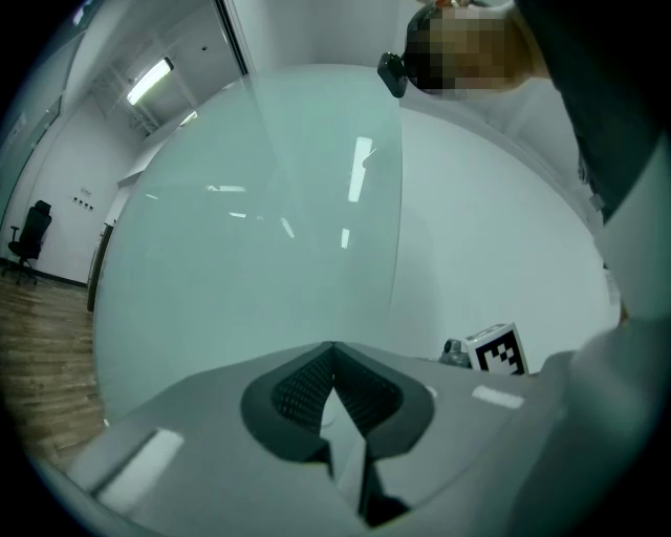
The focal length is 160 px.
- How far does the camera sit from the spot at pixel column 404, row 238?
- roughly 42.6 centimeters
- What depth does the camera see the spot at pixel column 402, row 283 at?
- roughly 41.0 centimeters
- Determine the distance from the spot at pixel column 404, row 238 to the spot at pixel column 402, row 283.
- roughly 12.8 centimeters
